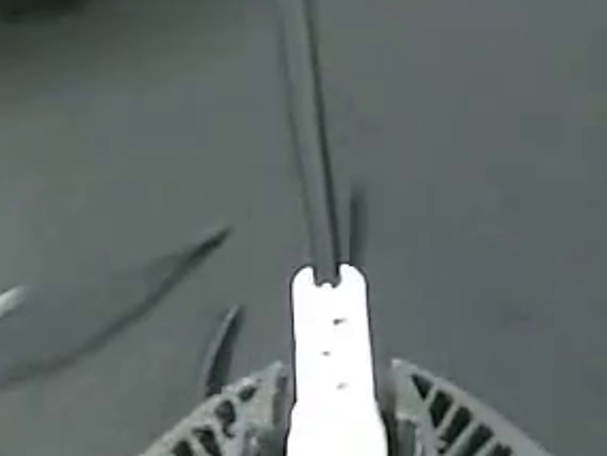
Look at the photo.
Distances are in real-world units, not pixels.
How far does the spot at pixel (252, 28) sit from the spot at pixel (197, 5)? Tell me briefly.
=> ~3.9 cm
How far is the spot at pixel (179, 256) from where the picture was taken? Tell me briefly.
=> Somewhere near 33.2 cm.
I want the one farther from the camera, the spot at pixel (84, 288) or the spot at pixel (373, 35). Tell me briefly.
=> Looks like the spot at pixel (373, 35).
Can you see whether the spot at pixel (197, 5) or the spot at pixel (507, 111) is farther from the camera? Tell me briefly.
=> The spot at pixel (197, 5) is further away.
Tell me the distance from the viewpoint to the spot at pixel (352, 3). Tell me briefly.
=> It's about 41.2 cm away.
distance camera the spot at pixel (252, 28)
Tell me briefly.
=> It's 41.6 cm away.
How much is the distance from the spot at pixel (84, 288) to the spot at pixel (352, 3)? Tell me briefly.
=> Around 16.8 cm, point to point.
